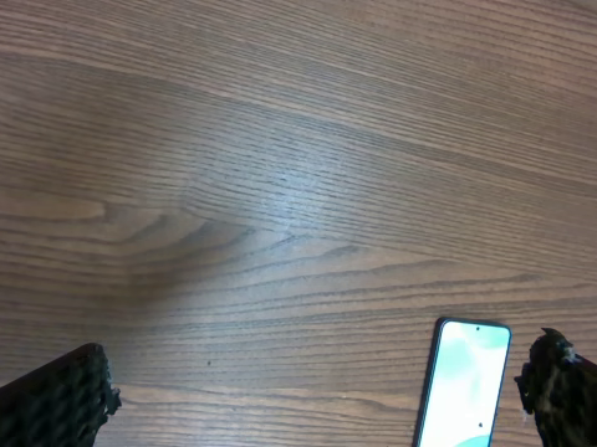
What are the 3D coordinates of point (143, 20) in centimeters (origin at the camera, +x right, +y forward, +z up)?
(-10.4, 27.3, 13.7)

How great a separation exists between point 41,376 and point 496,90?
15.18 inches

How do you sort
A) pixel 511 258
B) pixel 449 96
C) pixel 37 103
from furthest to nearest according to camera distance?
pixel 511 258, pixel 449 96, pixel 37 103

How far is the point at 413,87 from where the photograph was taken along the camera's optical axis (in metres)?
0.330

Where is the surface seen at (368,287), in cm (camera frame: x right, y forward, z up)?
(5.7, 32.9, -5.2)

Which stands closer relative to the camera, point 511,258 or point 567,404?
point 567,404

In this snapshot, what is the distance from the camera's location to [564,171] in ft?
1.242

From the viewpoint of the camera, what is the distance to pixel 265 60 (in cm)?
29.6

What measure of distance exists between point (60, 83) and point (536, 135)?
389mm

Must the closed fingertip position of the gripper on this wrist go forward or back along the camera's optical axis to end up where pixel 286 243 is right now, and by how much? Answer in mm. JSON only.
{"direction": "forward", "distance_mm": 213}

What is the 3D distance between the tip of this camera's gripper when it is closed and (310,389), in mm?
246

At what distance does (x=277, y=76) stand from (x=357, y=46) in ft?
0.229

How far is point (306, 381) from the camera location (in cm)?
31.9

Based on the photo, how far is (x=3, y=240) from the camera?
258 mm

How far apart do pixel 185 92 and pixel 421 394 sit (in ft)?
1.020

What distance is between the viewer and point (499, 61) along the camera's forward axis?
1.153 ft

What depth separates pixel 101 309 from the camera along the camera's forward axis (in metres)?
0.276

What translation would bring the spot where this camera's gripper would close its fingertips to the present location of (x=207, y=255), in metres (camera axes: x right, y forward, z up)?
(-0.067, 0.198, 0.011)

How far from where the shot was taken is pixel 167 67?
0.278 metres

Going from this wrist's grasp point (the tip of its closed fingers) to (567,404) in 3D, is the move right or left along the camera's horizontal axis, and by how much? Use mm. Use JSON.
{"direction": "right", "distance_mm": 51}

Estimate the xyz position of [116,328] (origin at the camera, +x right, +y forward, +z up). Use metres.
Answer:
(-0.125, 0.279, -0.072)

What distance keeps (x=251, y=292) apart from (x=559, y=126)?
0.324 metres

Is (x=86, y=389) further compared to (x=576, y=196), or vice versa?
(x=576, y=196)

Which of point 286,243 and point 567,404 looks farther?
point 286,243

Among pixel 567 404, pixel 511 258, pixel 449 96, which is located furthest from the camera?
pixel 511 258

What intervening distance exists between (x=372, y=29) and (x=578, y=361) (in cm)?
30.0

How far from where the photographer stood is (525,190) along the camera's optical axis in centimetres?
36.7
